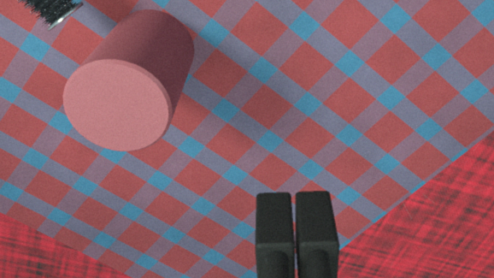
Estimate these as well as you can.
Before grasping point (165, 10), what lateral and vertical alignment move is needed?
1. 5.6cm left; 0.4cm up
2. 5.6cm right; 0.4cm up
1.
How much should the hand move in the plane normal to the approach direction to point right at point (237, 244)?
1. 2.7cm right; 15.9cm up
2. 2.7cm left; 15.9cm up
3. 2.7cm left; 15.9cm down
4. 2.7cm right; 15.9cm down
3.
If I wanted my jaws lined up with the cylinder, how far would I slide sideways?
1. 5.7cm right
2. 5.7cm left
2.
